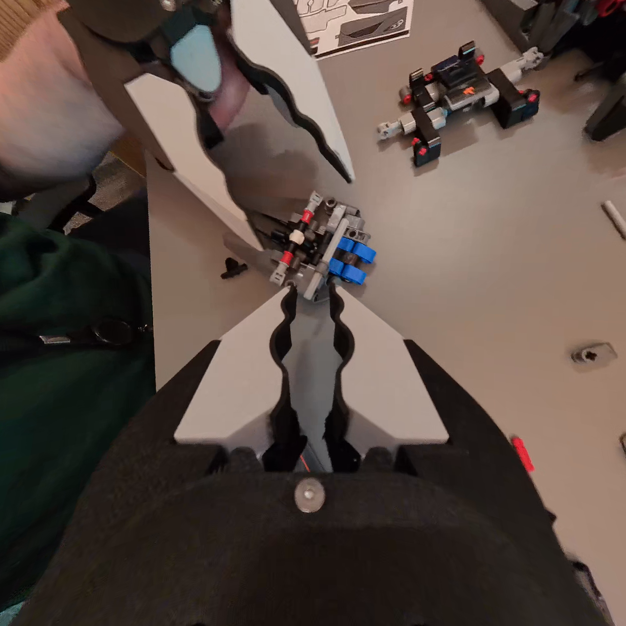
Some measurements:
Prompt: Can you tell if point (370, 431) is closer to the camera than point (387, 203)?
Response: Yes.

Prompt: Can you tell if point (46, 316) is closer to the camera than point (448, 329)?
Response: No.

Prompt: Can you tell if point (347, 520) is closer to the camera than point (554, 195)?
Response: Yes.

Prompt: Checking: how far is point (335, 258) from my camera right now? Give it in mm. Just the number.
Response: 179

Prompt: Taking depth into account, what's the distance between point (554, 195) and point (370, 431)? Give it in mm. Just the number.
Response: 188

